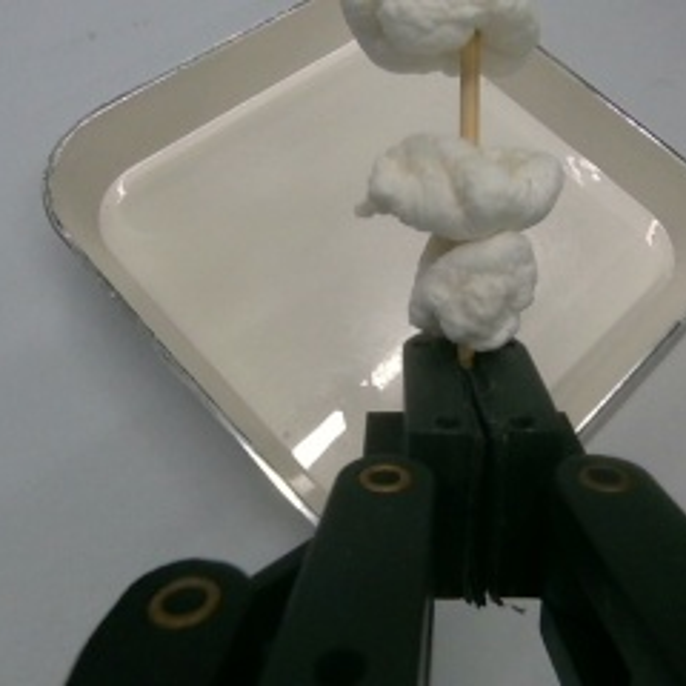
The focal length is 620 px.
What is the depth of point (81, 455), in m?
0.149
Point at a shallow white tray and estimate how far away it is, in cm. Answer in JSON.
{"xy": [207, 175], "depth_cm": 18.5}
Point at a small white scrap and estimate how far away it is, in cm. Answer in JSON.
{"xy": [413, 35], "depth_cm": 9.4}
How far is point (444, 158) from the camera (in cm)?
9.0
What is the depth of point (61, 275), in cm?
16.8
